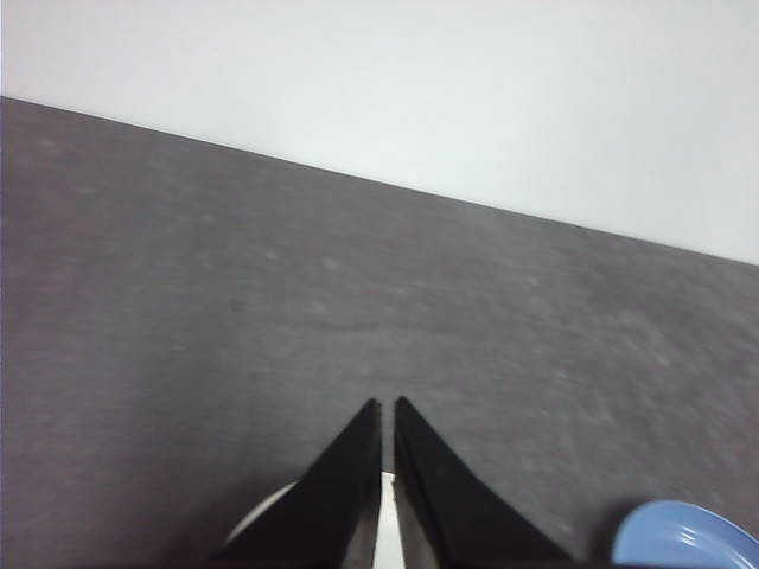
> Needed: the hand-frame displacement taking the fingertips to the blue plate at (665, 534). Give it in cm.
22.7 centimetres right / 27.8 centimetres down / 24.1 centimetres forward
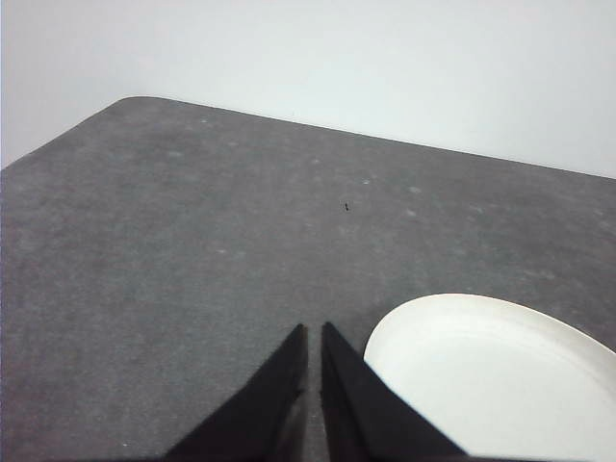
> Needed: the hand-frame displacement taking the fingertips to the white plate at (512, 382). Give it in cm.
13.3 centimetres right / 13.0 centimetres down / 13.9 centimetres forward
